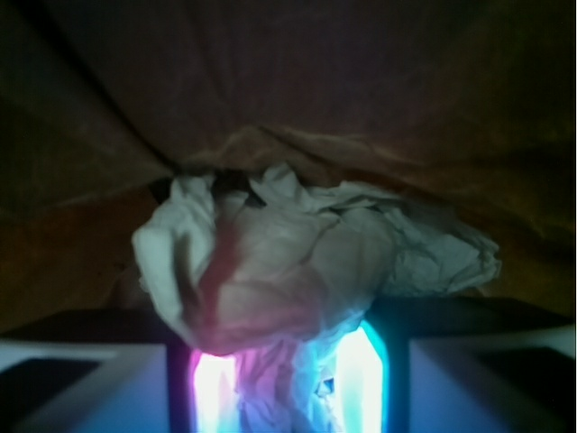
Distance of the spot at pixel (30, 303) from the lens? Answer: 7.1 centimeters
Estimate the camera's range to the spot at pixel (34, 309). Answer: 7.1 centimeters
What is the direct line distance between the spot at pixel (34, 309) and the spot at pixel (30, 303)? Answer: 0.2 centimeters
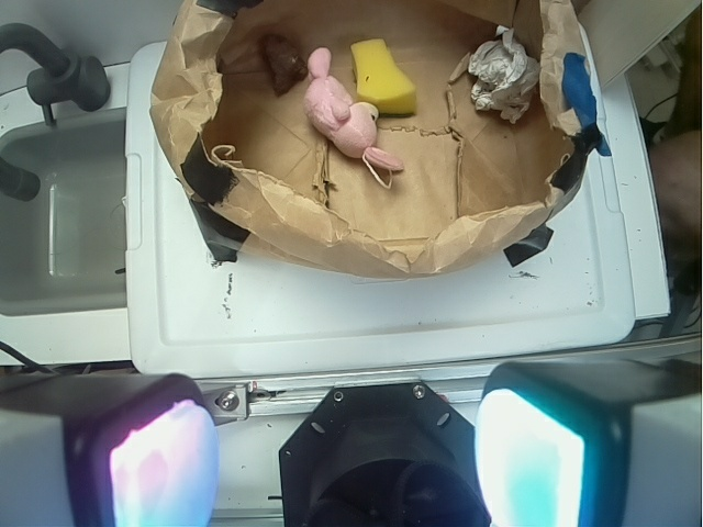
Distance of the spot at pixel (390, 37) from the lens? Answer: 29.5 centimeters
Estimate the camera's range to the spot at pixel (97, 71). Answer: 32.6 centimeters
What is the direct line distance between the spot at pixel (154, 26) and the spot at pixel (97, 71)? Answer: 7.2 centimeters
